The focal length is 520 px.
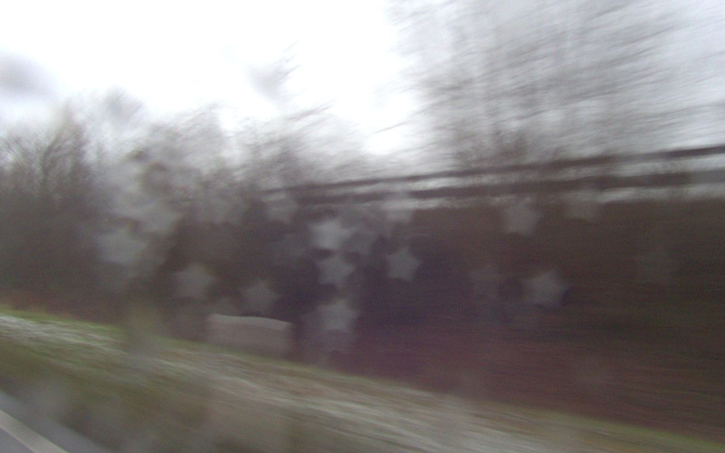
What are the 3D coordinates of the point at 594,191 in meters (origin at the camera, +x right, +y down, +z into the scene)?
(3.75, -0.55, 8.32)

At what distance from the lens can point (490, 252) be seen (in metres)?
9.05

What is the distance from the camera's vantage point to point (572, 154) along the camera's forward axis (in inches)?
326

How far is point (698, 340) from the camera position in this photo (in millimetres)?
6889

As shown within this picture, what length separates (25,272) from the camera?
24256 mm

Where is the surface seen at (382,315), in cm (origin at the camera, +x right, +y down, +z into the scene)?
(42, 180, 1063)

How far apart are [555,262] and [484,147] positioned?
7.16 feet

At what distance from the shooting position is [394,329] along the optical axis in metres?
10.0

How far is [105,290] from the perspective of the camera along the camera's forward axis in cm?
1839

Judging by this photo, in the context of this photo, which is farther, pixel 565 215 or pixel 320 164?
pixel 320 164

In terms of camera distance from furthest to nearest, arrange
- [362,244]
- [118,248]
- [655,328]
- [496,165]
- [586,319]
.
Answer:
1. [118,248]
2. [362,244]
3. [496,165]
4. [586,319]
5. [655,328]

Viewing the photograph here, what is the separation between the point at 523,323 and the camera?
857 centimetres

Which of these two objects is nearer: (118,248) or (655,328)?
(655,328)

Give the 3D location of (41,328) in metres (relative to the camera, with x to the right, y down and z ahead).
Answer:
(-7.37, 2.29, 11.82)

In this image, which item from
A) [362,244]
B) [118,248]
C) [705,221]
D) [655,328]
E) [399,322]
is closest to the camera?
[705,221]

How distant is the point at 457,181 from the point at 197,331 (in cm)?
786

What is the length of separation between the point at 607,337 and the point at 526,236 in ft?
7.61

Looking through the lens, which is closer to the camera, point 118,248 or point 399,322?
point 399,322

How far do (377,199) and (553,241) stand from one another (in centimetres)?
362

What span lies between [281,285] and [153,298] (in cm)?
791

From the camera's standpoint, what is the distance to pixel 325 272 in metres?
12.0

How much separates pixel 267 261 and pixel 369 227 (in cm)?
260

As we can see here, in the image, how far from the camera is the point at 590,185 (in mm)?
7567
